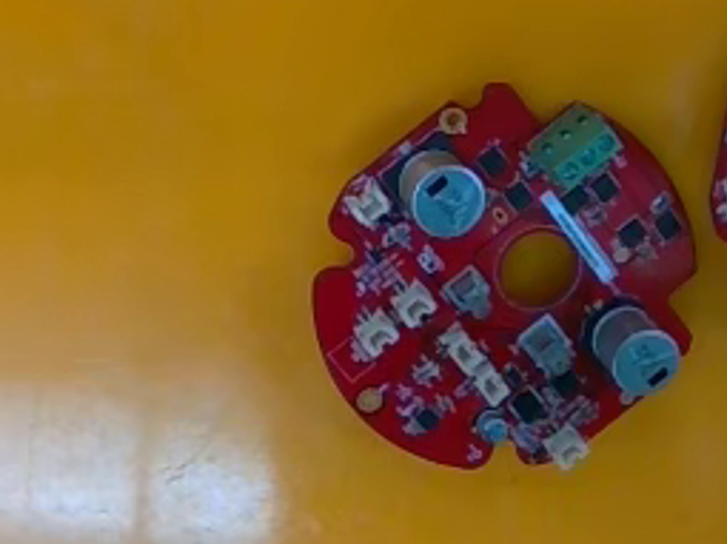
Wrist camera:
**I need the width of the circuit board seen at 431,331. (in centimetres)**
9.2 centimetres

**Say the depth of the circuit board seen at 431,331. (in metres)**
0.264 metres

